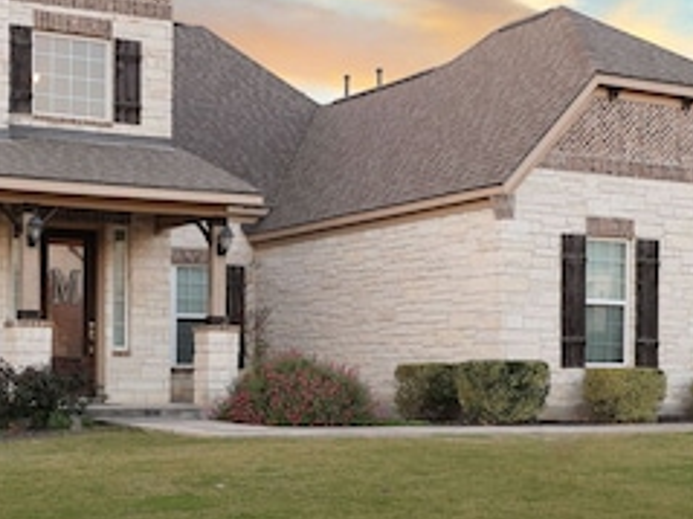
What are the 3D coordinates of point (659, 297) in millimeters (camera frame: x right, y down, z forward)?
(5177, 654, 21098)

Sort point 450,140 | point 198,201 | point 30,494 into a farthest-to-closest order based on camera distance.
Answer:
point 450,140 > point 198,201 > point 30,494

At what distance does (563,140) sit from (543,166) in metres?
0.65

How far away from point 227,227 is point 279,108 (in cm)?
889

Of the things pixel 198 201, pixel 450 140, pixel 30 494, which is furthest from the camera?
pixel 450 140

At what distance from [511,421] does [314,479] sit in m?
8.31

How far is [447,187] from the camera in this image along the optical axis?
20164 mm

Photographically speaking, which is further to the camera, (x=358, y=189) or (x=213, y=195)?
(x=358, y=189)

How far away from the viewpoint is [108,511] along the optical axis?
9.47m

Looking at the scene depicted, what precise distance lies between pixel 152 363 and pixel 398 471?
29.7ft

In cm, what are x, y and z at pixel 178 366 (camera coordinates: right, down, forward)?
(-300, 191, 2156)

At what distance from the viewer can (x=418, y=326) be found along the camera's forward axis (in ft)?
68.0

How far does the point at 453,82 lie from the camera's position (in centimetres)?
2379

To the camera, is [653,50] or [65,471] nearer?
[65,471]

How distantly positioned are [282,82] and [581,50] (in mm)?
9370

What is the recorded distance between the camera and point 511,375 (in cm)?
1877

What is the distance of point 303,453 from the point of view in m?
13.0

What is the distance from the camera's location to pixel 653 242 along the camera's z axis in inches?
826

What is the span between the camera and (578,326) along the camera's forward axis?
2005 centimetres

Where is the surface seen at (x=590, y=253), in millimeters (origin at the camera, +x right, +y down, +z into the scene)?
(3906, -72, 20423)

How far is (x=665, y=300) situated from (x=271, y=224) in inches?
299

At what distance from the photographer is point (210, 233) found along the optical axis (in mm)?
18963
